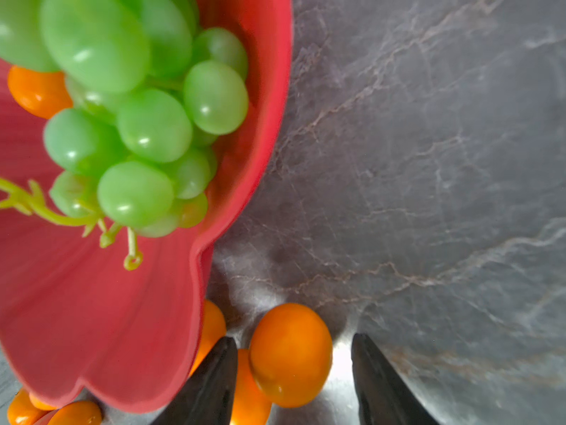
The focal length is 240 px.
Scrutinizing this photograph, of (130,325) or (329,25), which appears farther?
(130,325)

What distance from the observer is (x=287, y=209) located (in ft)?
0.352

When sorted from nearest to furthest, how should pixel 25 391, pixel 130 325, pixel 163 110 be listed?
pixel 163 110 → pixel 130 325 → pixel 25 391

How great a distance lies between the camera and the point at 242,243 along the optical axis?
120 millimetres

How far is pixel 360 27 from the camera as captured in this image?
0.086m

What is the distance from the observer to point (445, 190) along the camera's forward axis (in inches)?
3.13

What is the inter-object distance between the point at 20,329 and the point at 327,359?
16.3cm

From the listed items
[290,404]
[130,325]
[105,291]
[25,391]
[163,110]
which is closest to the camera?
[163,110]

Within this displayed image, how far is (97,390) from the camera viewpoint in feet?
0.309

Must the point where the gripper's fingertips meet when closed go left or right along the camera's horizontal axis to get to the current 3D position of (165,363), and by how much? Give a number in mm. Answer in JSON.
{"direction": "left", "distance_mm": 44}

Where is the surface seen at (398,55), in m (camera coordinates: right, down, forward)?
(0.041, -0.051, 0.082)

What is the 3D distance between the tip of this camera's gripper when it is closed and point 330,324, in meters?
0.021

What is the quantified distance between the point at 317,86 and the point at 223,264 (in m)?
0.092

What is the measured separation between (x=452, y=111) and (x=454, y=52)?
0.017 metres

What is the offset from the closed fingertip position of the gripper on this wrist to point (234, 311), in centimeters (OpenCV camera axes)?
(-2.9, -0.1, 3.3)

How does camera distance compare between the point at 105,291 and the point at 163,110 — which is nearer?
the point at 163,110

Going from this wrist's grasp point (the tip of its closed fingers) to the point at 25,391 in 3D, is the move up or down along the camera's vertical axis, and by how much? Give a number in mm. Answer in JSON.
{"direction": "down", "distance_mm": 91}

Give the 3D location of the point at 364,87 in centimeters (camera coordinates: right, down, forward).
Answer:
(3.1, -4.4, 8.8)

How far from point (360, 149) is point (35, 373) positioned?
0.601ft

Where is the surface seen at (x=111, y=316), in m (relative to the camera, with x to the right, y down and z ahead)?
(-0.087, 0.050, 0.125)

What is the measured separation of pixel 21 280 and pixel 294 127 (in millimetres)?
180

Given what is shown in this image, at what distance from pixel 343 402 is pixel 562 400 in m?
0.073

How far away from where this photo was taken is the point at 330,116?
0.095 m

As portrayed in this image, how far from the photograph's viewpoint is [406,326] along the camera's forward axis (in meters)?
0.090

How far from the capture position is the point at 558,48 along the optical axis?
64 mm

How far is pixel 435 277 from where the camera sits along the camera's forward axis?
0.273 ft

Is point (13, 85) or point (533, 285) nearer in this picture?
point (533, 285)
